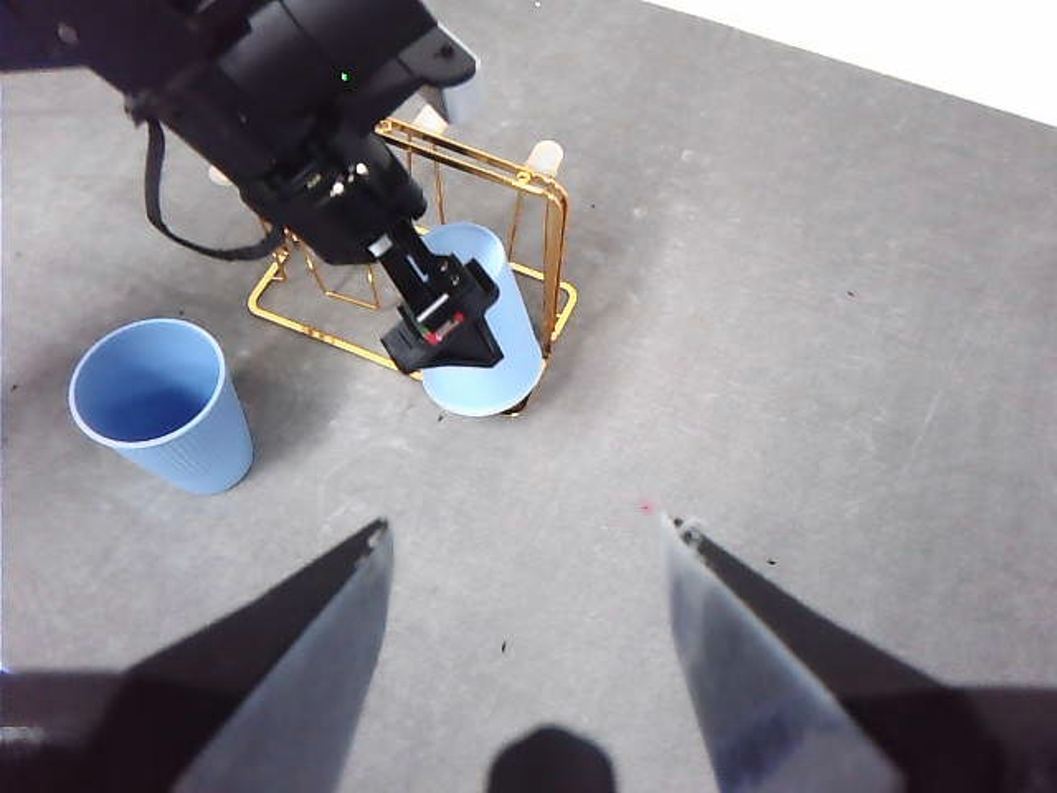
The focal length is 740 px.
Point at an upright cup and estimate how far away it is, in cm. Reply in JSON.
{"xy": [157, 402], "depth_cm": 48.0}
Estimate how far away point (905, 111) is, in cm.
70.7
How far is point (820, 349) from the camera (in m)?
0.575
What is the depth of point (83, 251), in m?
0.578
